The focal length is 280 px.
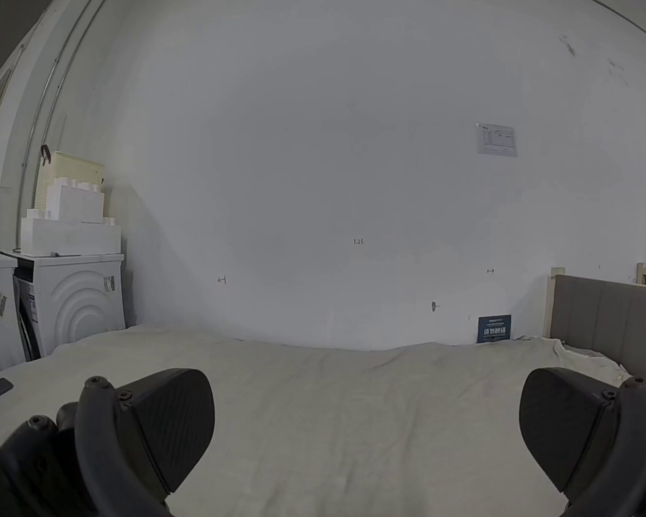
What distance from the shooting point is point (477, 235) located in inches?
43.04

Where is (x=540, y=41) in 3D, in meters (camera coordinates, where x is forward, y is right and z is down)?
(0.943, 1.288, -1.332)

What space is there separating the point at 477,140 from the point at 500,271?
63.5 centimetres

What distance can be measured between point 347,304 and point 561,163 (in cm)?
132.1

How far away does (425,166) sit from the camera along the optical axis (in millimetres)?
1116

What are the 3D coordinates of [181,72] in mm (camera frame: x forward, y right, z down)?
(1290, -912, -1080)

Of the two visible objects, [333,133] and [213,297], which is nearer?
[333,133]

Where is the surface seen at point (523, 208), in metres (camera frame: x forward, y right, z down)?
(1.049, 0.937, -0.224)

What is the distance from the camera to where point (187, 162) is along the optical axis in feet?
4.239

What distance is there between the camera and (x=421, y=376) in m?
0.816

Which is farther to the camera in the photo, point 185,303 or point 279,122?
point 185,303

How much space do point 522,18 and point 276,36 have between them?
5.152ft

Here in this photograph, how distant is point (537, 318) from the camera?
1055 millimetres

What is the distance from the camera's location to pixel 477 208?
108.7 cm

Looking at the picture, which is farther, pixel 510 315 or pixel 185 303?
pixel 185 303

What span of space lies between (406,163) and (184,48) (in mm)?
1582

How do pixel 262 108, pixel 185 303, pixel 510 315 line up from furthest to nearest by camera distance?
pixel 185 303 → pixel 262 108 → pixel 510 315

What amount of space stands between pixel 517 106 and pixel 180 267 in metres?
1.930

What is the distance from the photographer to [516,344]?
953 millimetres

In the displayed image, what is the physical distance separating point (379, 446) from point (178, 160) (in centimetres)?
150.4

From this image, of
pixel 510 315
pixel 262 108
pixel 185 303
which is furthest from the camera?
pixel 185 303

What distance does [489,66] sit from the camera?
3.362ft

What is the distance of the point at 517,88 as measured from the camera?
100.7 cm
